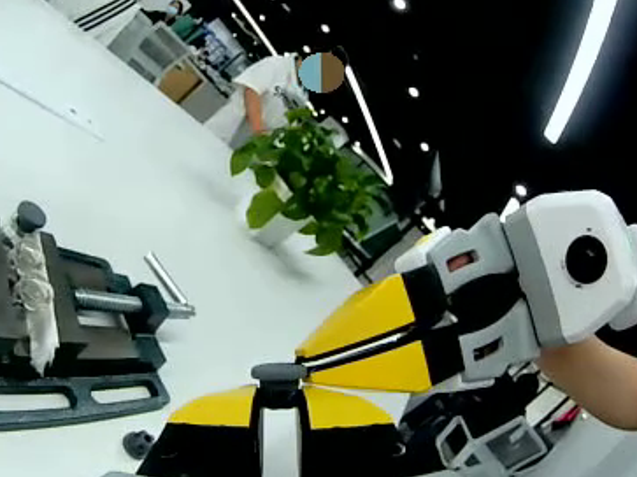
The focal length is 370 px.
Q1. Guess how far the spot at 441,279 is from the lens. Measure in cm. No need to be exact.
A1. 16 centimeters

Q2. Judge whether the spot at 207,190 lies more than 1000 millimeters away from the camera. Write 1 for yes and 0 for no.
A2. 0

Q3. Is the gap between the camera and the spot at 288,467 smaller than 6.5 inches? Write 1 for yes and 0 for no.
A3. 0

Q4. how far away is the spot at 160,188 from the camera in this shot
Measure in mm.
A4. 537 millimeters

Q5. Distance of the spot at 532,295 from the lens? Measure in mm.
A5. 171 millimeters

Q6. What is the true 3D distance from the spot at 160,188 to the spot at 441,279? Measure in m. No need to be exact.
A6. 0.49 meters

